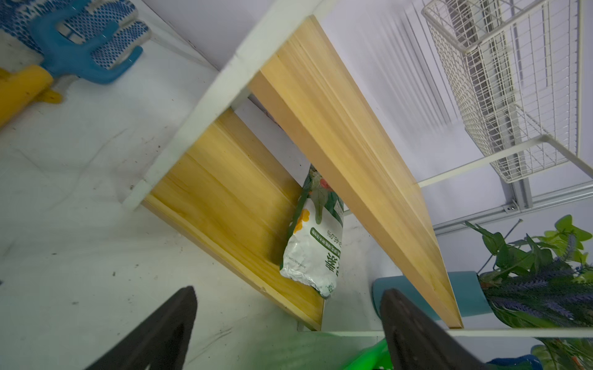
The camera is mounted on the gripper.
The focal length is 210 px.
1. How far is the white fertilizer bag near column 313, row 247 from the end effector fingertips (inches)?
8.6 in.
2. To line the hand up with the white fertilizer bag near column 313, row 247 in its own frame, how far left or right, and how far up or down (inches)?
Right: 1.3 in; down: 5.2 in.
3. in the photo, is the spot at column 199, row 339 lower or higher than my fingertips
Lower.
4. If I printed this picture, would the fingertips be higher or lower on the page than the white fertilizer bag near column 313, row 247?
Lower.
